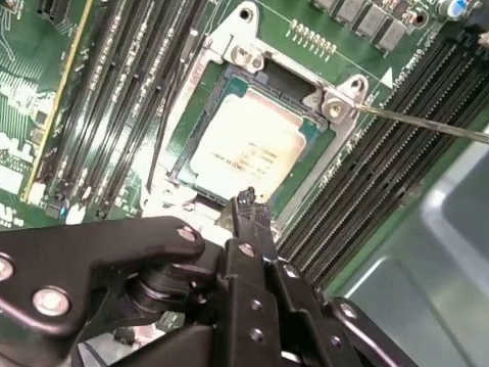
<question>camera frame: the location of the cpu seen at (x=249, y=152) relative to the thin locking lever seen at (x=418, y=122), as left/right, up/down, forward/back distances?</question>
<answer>Left: 5.2 cm / down: 0.1 cm / forward: 4.6 cm.</answer>
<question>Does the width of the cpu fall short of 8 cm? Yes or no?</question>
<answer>Yes.</answer>
